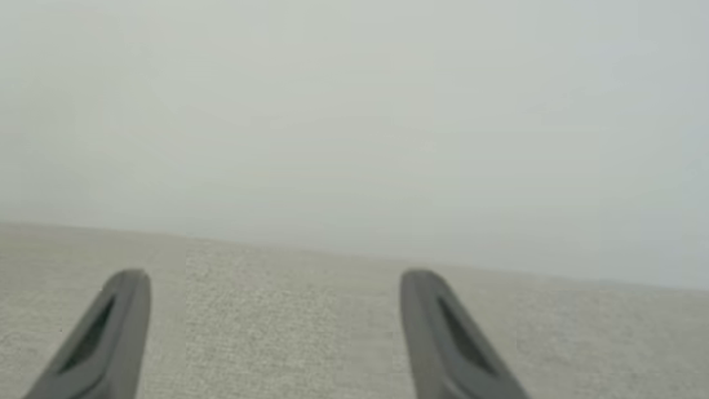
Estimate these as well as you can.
What distance is there between the point at (333, 114) and the point at (462, 354)? [centimetres] Number only. 46.8
What distance is there between the point at (66, 39) and the point at (184, 165)? [centimetres] Number only. 15.4
What distance is there between the point at (363, 171) and the point at (298, 378)? [centimetres] Number only. 30.3
